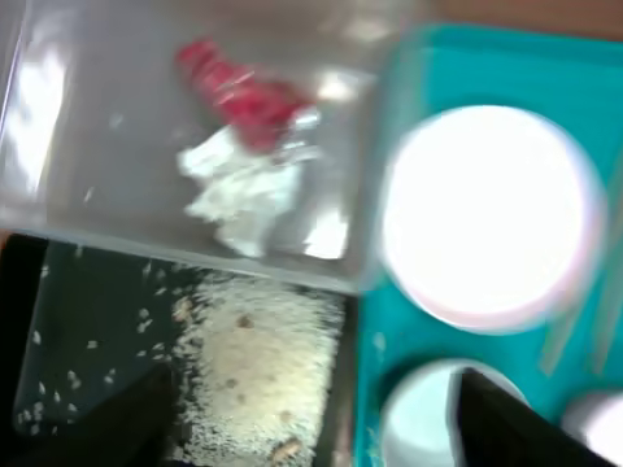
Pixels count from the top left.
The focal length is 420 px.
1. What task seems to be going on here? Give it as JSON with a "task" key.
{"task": "possibly sorting or clearing up small items among containers and trays"}
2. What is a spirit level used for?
It is used to check whether a surface is perfectly horizontal or vertical.
3. The point at x=144, y=100 to the black tray at x=18, y=324, how far? No need to be exact.
around 201 millimeters
4. depth of the tub at x=96, y=155
No need to be exact.
around 336 millimeters
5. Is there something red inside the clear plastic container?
Yes, there is.
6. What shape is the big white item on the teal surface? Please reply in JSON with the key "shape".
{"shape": "round"}
